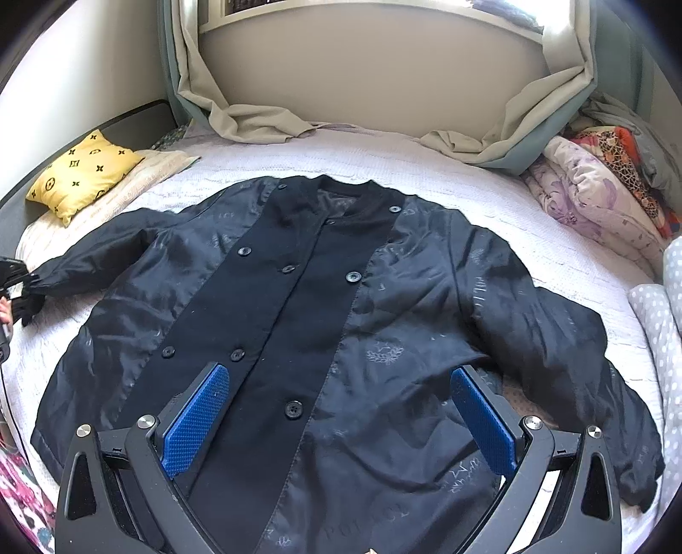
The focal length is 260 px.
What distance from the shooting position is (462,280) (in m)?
0.251

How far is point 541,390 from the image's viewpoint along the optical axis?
171 millimetres

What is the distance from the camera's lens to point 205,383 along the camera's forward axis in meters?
0.094

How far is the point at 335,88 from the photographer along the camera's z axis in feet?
2.329

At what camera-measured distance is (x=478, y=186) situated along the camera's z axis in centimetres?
52.7

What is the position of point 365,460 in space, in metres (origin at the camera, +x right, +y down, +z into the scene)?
(0.019, 0.120, 0.158)

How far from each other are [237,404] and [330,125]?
90.0 cm

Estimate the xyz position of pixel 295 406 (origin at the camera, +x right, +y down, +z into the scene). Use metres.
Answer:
(-0.034, 0.094, 0.198)

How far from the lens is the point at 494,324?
8.14 inches

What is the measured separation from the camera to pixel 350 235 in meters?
0.358

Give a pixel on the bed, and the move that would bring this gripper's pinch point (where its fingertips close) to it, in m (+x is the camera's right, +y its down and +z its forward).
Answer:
[554,255], offset (0.395, -0.101, 0.229)

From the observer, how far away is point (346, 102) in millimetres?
741

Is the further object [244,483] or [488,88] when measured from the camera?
[488,88]

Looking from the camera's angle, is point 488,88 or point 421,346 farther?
point 488,88

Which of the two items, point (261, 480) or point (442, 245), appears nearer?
point (261, 480)

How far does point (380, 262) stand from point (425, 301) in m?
0.083

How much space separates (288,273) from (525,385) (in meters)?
0.282

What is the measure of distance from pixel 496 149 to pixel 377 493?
2.576 feet
